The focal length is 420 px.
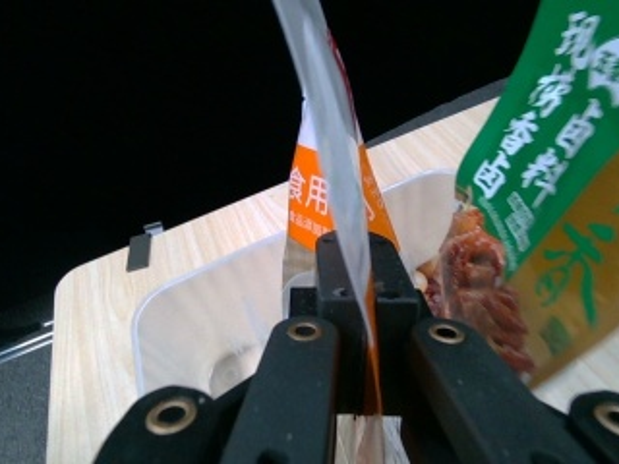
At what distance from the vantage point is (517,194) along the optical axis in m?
0.223

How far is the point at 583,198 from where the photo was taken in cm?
17.7

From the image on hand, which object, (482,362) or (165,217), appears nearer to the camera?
(482,362)

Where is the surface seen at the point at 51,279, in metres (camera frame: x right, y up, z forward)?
(-0.638, -0.117, 1.027)

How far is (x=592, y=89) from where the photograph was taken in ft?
0.613

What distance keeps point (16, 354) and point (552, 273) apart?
54.42 inches

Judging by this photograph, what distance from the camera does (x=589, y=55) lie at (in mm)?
189

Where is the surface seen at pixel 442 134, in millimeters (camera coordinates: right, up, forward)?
(144, 106, 458)

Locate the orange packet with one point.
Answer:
(320, 182)

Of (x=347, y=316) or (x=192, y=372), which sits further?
(x=192, y=372)

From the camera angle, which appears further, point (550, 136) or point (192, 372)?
point (192, 372)

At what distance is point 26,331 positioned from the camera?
1.196 m

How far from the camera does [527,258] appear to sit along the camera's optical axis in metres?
0.201

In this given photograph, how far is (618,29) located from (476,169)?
3.96 inches

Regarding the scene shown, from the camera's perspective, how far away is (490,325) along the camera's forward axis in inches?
8.63

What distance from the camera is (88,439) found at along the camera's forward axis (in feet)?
0.995

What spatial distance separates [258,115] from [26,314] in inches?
34.29

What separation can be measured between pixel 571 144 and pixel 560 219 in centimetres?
3.7
